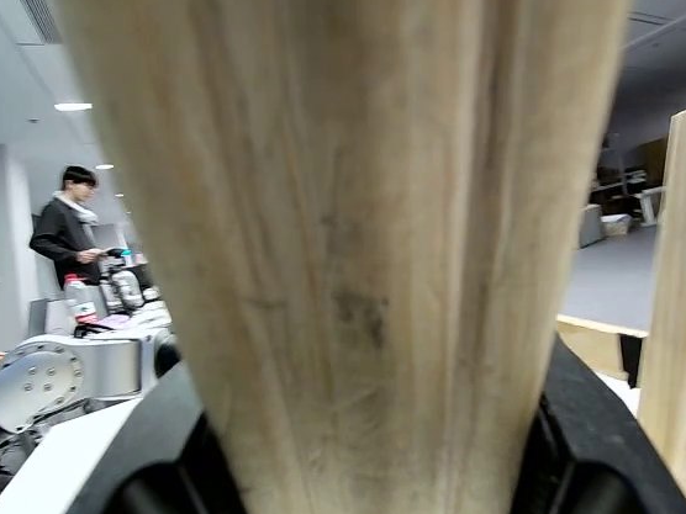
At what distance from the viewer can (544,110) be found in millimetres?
43

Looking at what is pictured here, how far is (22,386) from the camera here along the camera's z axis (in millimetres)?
317

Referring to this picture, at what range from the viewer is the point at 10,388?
12.30 inches

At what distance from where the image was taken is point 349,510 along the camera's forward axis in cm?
6.4

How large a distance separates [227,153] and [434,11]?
0.090ft

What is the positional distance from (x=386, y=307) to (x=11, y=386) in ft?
1.263

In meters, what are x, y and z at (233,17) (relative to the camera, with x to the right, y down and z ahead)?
(-0.011, -0.025, 0.041)

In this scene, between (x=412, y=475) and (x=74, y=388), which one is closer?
(x=412, y=475)

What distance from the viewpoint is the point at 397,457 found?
59 millimetres

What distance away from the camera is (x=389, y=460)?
0.194ft

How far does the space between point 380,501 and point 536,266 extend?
47 millimetres

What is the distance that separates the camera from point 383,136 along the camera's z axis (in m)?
0.044

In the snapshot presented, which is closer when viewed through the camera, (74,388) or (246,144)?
(246,144)

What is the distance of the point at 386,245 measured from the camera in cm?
4.8

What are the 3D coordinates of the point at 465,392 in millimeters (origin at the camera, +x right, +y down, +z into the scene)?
(18, 20, 54)

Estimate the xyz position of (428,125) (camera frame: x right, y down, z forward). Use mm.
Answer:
(10, -15, 43)

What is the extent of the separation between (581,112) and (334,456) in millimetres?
60

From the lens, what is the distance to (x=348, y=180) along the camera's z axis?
46 mm

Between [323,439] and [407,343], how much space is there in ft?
0.071

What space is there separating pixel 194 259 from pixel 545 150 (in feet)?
0.152
